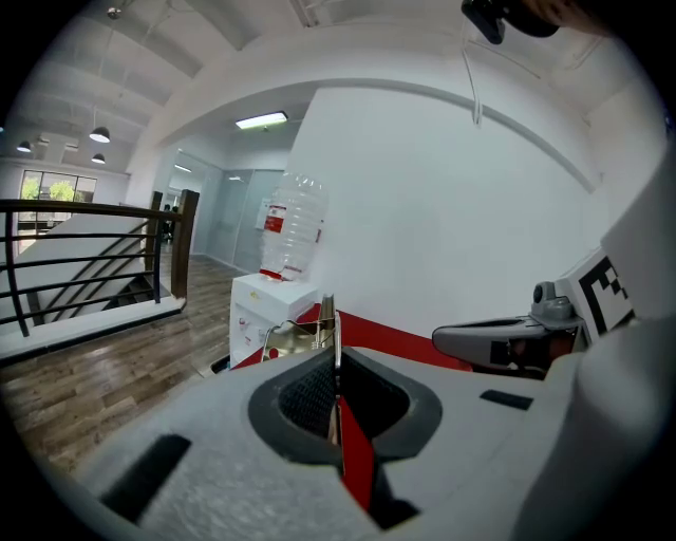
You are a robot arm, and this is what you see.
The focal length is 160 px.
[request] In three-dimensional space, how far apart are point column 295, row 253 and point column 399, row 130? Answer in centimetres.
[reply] around 85 centimetres
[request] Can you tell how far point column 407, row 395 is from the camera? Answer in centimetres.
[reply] around 5 centimetres
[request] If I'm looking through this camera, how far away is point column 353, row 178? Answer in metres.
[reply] around 0.74 metres
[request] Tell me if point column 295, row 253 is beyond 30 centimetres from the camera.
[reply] yes
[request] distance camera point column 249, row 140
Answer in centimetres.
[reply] around 305 centimetres
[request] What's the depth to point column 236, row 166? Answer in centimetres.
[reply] around 331 centimetres
